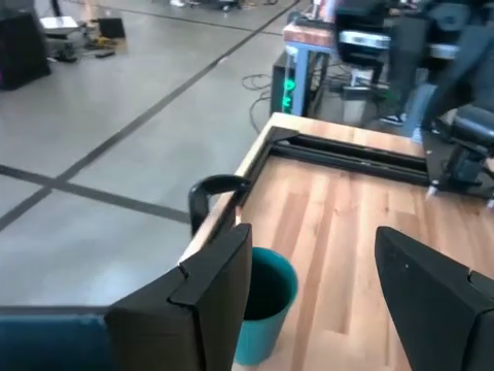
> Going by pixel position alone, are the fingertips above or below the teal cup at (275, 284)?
In the camera image, the fingertips are above the teal cup at (275, 284).
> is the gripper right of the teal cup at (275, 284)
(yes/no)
yes
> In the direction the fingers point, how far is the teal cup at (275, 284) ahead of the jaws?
Still 18.3 centimetres.
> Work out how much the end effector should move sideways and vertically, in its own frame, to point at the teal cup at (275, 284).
Move 2.3 centimetres to the left and 14.9 centimetres down.
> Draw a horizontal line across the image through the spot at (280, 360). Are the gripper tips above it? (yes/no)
Yes.
